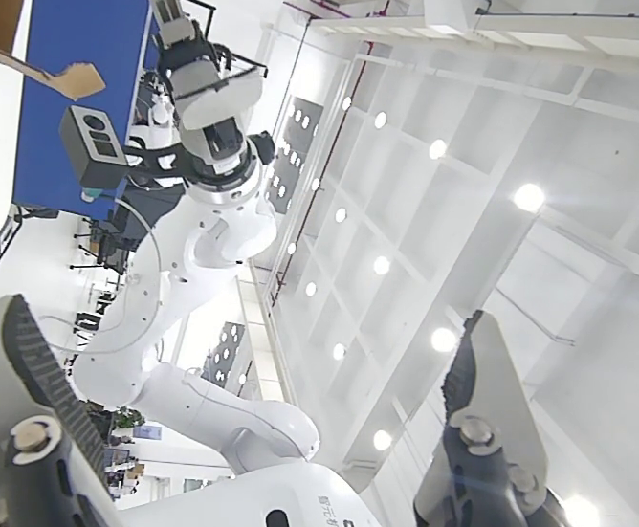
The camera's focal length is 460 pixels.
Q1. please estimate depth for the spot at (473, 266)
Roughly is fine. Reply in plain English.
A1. The depth is 5.7 m.

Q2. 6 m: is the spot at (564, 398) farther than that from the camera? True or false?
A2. False

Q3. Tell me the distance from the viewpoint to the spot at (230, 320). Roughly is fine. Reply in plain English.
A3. Maybe 8.4 m.

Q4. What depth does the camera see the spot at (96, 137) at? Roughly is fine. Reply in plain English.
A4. Estimated at 0.4 m.

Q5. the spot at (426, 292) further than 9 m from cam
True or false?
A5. False

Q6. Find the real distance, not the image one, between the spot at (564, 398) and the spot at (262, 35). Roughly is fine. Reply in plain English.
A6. Around 7.3 m.

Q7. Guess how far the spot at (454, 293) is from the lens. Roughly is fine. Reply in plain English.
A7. The spot at (454, 293) sits about 5.8 m away.

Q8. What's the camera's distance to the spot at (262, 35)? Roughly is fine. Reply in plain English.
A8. 8.2 m from the camera.

